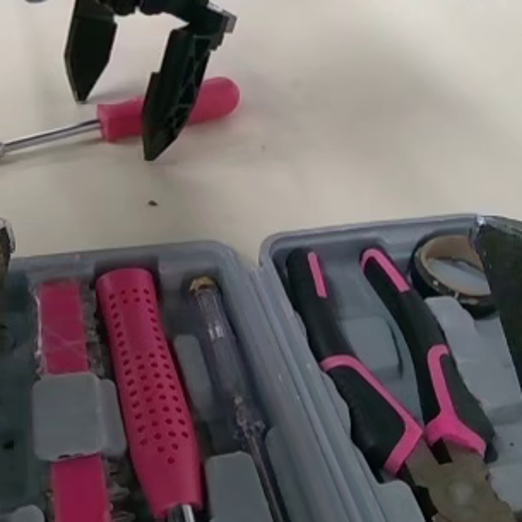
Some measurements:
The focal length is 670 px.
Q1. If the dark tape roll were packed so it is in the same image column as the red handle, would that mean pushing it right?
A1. No.

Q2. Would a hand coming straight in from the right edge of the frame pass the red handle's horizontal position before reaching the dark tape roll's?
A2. No.

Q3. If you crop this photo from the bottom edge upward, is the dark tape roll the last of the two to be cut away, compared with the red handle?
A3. Yes.

